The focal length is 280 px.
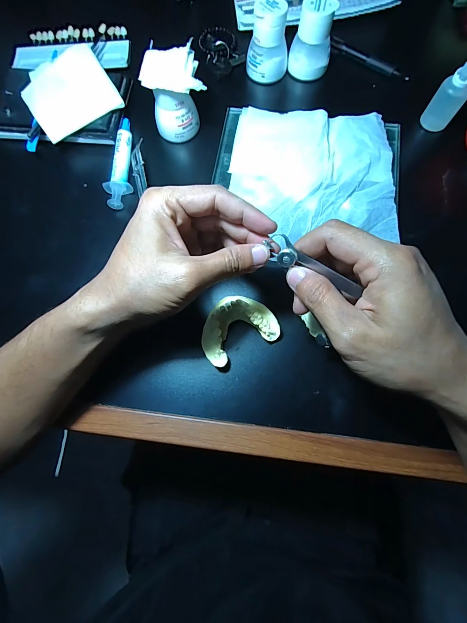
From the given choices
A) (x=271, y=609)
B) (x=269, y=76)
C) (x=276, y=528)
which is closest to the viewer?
(x=271, y=609)

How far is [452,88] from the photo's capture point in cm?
28.8

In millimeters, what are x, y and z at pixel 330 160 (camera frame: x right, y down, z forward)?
(101, -157, 292)

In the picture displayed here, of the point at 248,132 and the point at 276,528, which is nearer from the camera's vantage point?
the point at 248,132

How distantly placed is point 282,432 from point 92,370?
172mm

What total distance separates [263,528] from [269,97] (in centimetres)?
60.3

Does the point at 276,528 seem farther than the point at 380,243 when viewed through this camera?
Yes

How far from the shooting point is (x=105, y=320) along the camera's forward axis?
7.58 inches

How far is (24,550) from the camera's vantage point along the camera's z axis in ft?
2.831

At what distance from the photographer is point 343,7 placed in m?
0.364

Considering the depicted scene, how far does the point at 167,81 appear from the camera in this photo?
0.893 ft

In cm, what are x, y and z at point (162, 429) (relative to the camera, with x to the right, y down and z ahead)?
(-6.4, 10.5, 25.0)

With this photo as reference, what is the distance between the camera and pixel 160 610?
251 mm

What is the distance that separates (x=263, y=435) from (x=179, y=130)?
0.333 metres

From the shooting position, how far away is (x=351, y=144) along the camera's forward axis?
29.9 centimetres

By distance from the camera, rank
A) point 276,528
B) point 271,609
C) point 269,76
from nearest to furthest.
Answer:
point 271,609, point 269,76, point 276,528

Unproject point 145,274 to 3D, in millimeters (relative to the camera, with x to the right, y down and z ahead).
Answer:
(-57, -24, 181)

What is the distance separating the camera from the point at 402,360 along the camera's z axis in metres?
0.158

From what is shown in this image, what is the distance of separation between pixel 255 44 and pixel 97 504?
1.262m

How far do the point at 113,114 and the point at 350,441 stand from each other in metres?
0.424

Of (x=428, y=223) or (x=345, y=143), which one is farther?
(x=428, y=223)

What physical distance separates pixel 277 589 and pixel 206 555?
0.086m

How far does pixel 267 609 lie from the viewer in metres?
0.271
